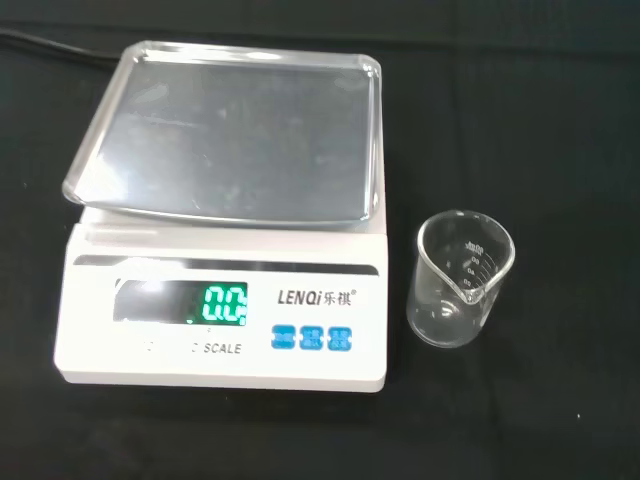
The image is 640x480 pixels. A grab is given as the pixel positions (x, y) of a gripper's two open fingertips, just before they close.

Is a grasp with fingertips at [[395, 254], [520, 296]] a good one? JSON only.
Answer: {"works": true}

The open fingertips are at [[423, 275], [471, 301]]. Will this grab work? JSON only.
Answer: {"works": false, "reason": "too_narrow"}

